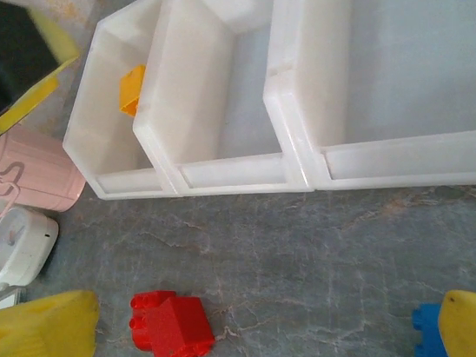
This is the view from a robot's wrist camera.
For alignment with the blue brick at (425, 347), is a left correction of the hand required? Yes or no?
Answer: No.
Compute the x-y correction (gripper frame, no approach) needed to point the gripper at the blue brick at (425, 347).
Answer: It's 7.2 centimetres right and 6.6 centimetres down.
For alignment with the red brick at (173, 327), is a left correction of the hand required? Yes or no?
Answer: Yes.
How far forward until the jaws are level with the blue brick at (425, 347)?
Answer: About 3.7 centimetres, forward only.
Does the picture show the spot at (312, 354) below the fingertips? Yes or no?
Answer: Yes.
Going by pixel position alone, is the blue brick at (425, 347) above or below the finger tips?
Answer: The blue brick at (425, 347) appears below the finger tips in the photo.
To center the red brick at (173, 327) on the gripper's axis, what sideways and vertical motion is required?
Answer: Shift 6.9 centimetres left and 13.0 centimetres down.
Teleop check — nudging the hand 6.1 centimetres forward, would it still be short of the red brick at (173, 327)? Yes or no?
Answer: Yes.
